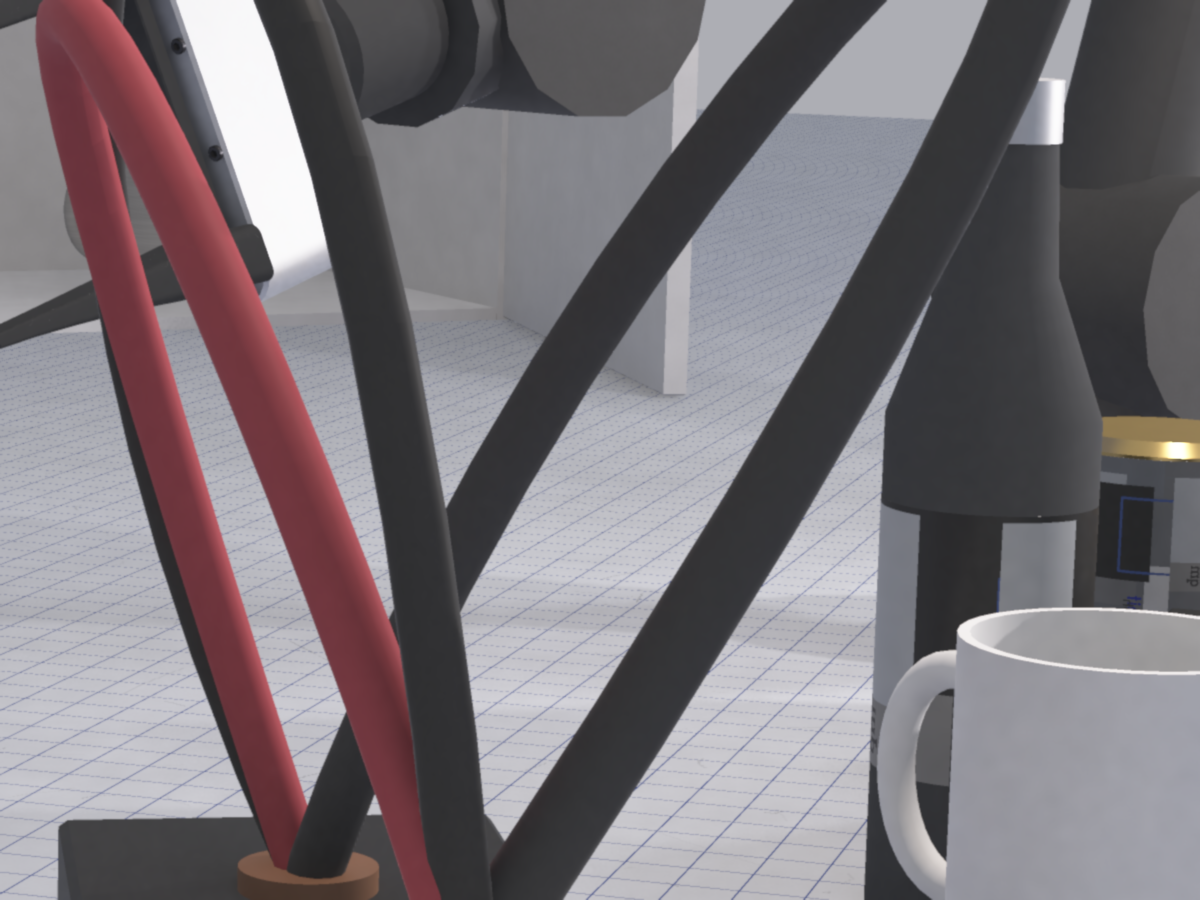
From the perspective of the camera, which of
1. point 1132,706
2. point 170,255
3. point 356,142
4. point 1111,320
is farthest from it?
point 1111,320

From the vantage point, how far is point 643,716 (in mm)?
530

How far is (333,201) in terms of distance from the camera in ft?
1.669

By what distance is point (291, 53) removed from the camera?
51.6 centimetres

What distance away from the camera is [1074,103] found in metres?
1.346

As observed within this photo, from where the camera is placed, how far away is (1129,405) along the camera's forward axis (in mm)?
1317

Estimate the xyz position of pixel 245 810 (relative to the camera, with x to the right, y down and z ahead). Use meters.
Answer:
(-0.108, 0.109, 1.069)

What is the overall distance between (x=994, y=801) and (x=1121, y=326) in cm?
47.1

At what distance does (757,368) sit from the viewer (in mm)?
2226

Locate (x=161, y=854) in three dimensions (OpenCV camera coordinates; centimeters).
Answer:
(-9.5, 8.8, 76.5)

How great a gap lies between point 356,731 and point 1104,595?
563 millimetres

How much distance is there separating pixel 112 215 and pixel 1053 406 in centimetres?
32.9

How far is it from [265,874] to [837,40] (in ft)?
0.757

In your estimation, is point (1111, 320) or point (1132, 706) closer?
point (1132, 706)

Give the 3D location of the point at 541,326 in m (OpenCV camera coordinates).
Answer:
(-0.039, -0.082, 2.351)

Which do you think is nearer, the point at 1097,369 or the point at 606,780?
the point at 606,780

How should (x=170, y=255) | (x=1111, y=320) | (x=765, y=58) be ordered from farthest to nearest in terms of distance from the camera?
(x=1111, y=320) > (x=765, y=58) > (x=170, y=255)

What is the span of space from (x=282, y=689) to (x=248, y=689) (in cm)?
51.0

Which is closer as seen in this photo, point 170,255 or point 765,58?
point 170,255

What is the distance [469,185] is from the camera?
2487 mm

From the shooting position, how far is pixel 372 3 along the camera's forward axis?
3.648ft

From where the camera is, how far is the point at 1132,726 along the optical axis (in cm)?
83.1

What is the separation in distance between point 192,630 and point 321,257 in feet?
1.166
